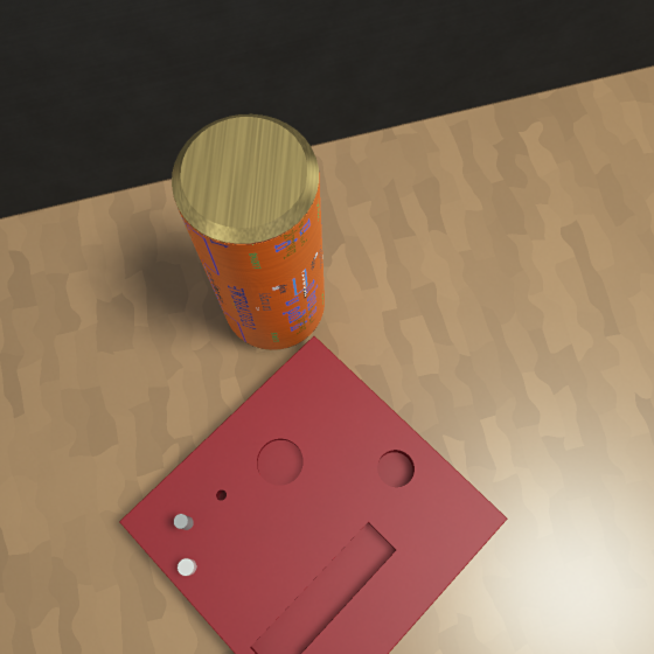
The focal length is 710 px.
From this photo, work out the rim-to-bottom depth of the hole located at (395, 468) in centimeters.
0.8 centimetres
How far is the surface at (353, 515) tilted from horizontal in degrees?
0 deg
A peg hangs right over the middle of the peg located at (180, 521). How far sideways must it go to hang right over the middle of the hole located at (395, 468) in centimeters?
10.0 centimetres
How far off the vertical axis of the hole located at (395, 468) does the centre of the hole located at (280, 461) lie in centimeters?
5.5 centimetres
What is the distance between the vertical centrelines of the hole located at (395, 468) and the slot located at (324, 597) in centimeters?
6.6 centimetres
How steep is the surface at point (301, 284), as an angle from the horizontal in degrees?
90 deg
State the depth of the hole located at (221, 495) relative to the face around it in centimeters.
0.9 centimetres
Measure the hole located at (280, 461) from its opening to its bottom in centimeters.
0.4 centimetres
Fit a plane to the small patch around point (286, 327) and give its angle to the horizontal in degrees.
90 deg
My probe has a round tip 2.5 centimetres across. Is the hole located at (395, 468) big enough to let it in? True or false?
false
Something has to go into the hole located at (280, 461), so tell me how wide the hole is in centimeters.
2.2 centimetres
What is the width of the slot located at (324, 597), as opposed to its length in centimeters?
1.8 centimetres
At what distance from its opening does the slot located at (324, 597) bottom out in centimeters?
0.6 centimetres
